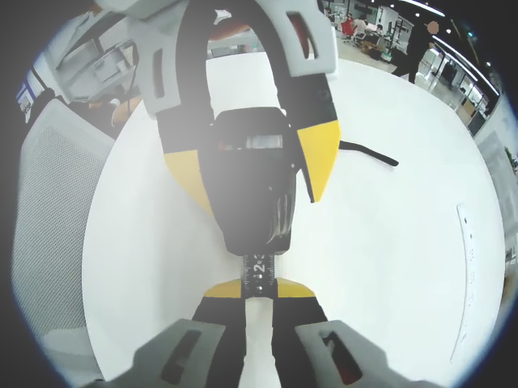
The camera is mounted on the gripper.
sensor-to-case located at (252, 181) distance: 7.6 centimetres
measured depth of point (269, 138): 7.4 centimetres
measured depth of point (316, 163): 8.0 centimetres
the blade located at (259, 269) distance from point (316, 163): 8.0 centimetres
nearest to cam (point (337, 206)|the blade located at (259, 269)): The blade located at (259, 269)
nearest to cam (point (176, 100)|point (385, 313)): Point (176, 100)
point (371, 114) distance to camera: 20.3 centimetres
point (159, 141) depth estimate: 19.3 centimetres
